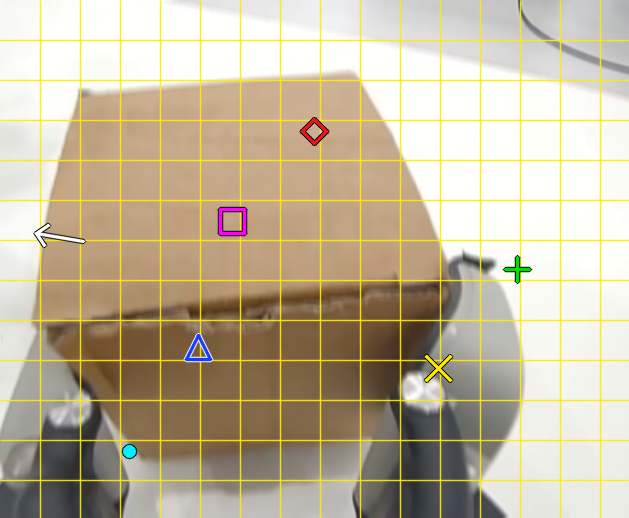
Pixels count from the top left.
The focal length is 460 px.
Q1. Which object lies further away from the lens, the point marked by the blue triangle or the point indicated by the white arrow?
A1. point indicated by the white arrow

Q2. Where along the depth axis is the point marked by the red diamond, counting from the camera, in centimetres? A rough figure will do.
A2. 12

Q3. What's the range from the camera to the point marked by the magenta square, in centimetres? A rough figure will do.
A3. 10

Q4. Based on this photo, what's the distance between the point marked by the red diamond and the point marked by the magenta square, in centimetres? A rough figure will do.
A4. 4

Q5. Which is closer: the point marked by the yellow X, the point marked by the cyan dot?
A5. point marked by the yellow X

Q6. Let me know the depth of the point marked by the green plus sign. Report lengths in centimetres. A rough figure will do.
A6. 22

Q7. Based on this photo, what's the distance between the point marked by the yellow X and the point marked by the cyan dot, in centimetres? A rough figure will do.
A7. 11

